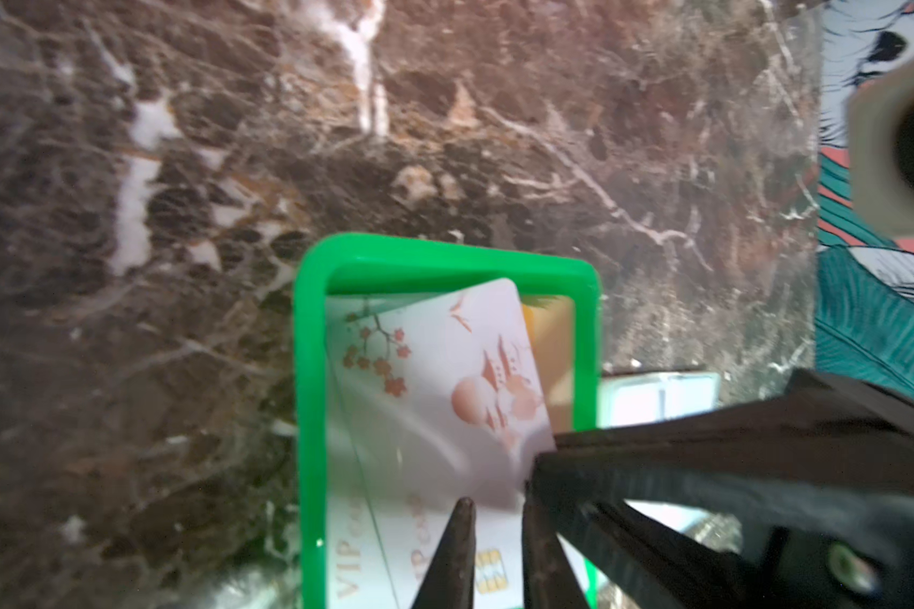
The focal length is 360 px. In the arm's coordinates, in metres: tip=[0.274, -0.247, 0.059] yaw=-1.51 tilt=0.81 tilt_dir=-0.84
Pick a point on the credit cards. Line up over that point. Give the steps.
Credit cards: at (354, 561)
Where the gripper would land: (482, 511)
Error right in the image ≈ -0.024 m
Error up in the image ≈ -0.016 m
Image right, in the arm's axes = (cos(yaw), sin(yaw)) = (cos(-1.51), sin(-1.51)) = (0.061, -0.998)
Image up, in the arm's axes = (-sin(yaw), cos(yaw)) = (0.998, 0.061)
Move = error right × image right + error up × image up = -0.024 × (0.061, -0.998) + (-0.016) × (0.998, 0.061) = (-0.017, 0.023) m
New position = tip + move = (0.274, -0.247) + (-0.017, 0.023) = (0.257, -0.224) m
Length of the move = √((-0.017)² + 0.023²) = 0.029 m
Lined up to begin with (within 0.02 m)? 0.029 ≥ 0.02, so no
